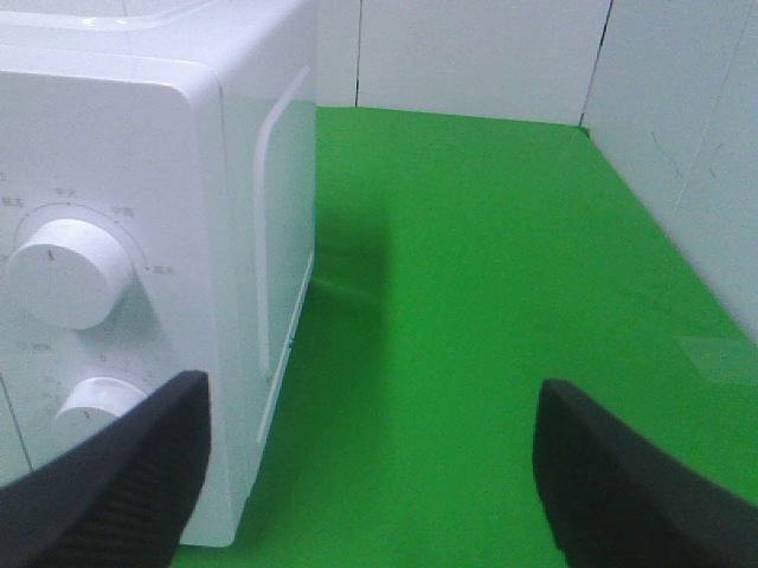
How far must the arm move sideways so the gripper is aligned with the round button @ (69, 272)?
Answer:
It comes to 4.2 in left.
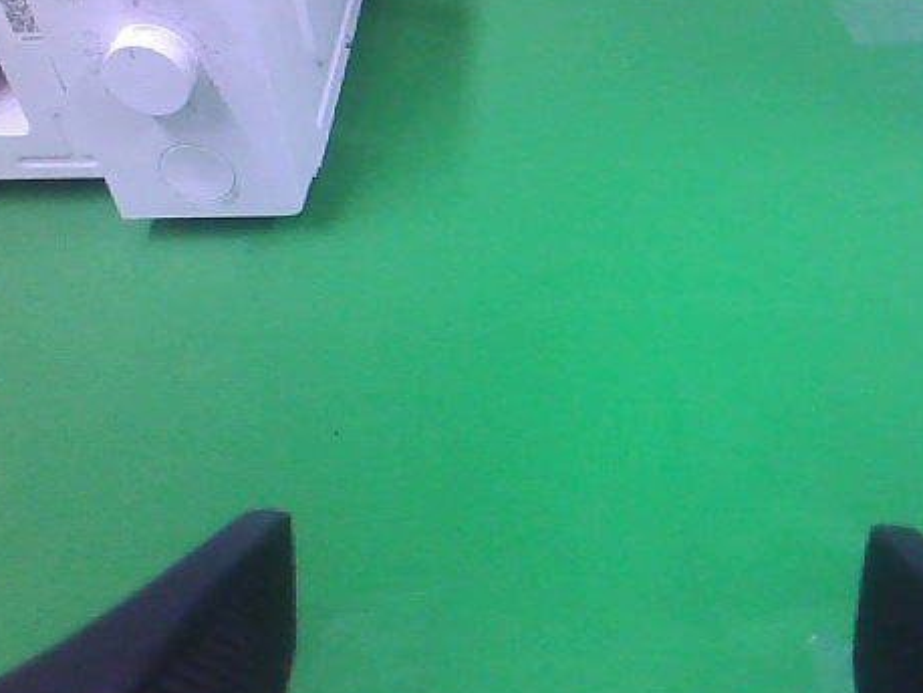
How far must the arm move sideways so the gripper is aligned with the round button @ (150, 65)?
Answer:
It comes to 7.2 in left.
